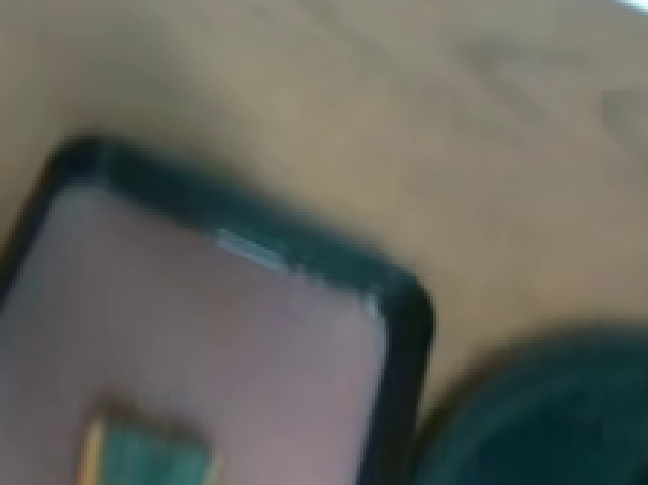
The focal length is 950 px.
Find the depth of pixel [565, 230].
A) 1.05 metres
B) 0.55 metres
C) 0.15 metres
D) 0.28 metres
B

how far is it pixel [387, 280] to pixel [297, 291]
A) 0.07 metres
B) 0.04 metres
B

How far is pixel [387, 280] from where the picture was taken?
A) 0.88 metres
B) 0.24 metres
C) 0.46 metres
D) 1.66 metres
C

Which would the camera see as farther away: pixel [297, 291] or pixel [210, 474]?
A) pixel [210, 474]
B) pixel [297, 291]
B

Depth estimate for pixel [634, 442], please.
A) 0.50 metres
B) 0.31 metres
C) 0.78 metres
A

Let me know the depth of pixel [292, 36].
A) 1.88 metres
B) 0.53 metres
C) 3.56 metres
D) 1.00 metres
B

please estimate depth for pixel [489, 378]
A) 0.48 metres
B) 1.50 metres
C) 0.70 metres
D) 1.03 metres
A

